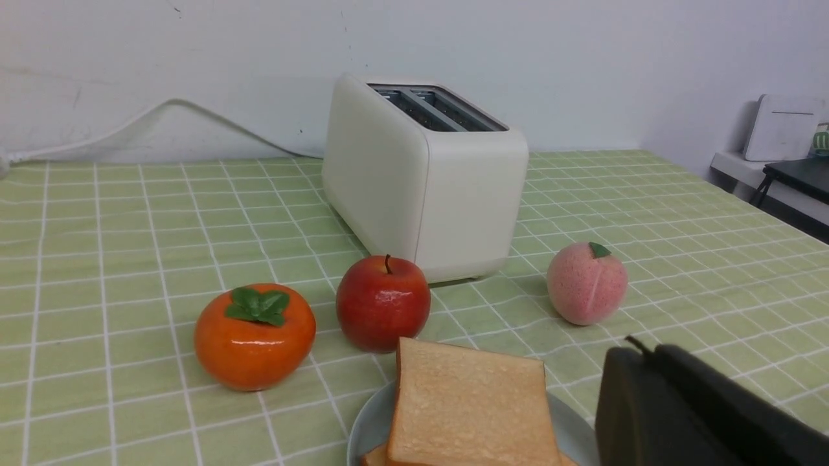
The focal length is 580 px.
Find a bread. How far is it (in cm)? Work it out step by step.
Position in the image: (470, 401)
Opposite edges: (396, 401), (547, 401)
Size in pixels = 547 - 396 = 151 px
Real size ≈ 10.9 cm
Distance = focal length · real size / size in pixels = 580 · 10.9 / 151 = 41.9 cm
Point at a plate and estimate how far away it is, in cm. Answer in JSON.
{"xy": [572, 431], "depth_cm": 43.4}
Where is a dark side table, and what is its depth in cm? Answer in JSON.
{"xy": [799, 178], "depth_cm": 118.7}
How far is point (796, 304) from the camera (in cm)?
69.4
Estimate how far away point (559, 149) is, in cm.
107.2
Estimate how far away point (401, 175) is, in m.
0.507
